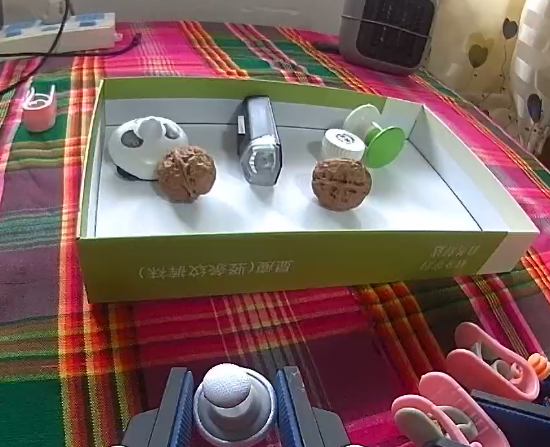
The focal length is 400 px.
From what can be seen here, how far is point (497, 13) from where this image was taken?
24.12 inches

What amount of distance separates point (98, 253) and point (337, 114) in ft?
0.70

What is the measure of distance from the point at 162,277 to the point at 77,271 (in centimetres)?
4.4

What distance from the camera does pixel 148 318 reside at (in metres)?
0.15

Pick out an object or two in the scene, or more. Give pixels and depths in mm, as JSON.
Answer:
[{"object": "small grey heater", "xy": [389, 19], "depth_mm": 428}, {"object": "power strip", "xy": [47, 34], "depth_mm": 329}, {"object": "green spool", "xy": [376, 136], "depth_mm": 247}, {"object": "small grey-and-white knob", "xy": [232, 403], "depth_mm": 95}, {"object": "panda-like toy", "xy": [143, 146], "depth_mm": 200}, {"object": "small flashlight", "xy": [258, 149], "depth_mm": 208}]

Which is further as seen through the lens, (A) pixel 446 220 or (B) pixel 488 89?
(B) pixel 488 89

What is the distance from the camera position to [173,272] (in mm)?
142

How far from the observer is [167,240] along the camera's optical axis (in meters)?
0.13

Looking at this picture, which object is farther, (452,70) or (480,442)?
(452,70)

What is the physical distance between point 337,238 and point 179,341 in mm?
72

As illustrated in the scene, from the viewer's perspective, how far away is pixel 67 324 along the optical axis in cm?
13.5

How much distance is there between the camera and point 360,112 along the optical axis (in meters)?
0.26

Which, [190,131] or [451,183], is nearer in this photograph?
[190,131]

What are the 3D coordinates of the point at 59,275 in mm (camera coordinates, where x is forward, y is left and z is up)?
(151, 91, -20)

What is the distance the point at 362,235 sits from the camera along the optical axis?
0.16 meters

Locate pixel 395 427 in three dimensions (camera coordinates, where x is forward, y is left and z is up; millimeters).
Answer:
(134, -48, -76)

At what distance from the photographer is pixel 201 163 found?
0.618ft

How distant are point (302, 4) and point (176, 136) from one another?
527 millimetres
